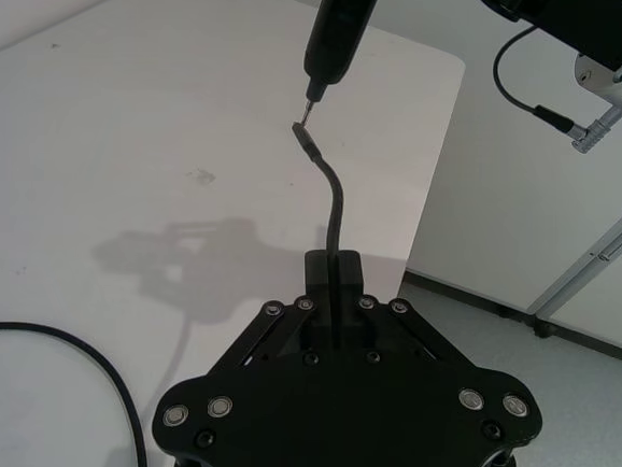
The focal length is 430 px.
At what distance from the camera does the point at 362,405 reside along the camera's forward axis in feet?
0.327

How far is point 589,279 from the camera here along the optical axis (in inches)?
43.21

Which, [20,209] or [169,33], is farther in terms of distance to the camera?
[169,33]

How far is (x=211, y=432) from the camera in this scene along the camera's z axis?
0.098m

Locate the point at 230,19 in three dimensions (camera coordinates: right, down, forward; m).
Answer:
(-0.121, -0.323, 0.643)

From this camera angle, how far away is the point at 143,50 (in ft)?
1.789

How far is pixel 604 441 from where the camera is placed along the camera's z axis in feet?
3.675

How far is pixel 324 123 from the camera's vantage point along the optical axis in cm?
50.3

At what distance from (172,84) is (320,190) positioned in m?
0.233

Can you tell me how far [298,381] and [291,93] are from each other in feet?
1.573

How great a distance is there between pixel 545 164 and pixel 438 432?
0.969 m

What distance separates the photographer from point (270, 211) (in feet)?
1.299

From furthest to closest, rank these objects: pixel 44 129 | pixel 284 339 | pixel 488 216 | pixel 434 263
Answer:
pixel 434 263
pixel 488 216
pixel 44 129
pixel 284 339

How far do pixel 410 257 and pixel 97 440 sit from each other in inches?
44.06

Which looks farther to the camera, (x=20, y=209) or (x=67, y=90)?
(x=67, y=90)

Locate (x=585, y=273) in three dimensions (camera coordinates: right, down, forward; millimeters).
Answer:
(720, 106, 1085)

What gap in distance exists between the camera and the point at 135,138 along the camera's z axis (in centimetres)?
43.3
